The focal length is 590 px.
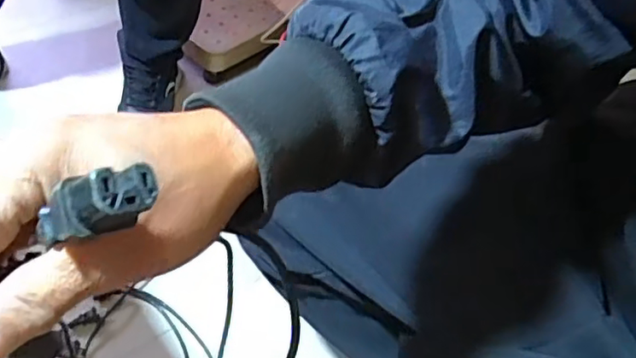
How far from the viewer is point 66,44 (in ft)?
3.88

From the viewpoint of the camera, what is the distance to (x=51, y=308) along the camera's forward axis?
217 millimetres

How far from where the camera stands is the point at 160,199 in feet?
0.75

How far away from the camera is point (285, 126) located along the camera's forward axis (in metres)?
0.26

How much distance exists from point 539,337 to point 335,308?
0.24m

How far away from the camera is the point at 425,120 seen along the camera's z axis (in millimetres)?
301

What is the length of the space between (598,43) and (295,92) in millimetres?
162

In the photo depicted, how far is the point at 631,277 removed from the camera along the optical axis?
43.7cm

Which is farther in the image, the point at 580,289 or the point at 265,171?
the point at 580,289

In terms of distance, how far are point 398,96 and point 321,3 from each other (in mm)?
63

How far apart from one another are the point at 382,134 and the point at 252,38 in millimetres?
879

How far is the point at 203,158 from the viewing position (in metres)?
0.24

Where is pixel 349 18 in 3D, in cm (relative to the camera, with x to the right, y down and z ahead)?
(1.5, -7.9, 28.3)

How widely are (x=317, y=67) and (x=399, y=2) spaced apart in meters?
0.07

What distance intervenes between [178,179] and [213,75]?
3.172 feet

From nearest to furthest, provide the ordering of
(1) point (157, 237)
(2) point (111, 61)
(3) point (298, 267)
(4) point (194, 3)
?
(1) point (157, 237), (3) point (298, 267), (4) point (194, 3), (2) point (111, 61)

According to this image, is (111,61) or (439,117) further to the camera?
(111,61)

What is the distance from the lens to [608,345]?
424 millimetres

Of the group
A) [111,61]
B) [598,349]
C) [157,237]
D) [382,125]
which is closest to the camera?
[157,237]

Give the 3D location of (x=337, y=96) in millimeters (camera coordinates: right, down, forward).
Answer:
(8, -39, 277)

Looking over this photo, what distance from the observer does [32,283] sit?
21.5cm

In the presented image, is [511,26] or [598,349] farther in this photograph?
[598,349]

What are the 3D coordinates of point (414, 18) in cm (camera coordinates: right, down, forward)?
(5.0, -8.6, 31.0)
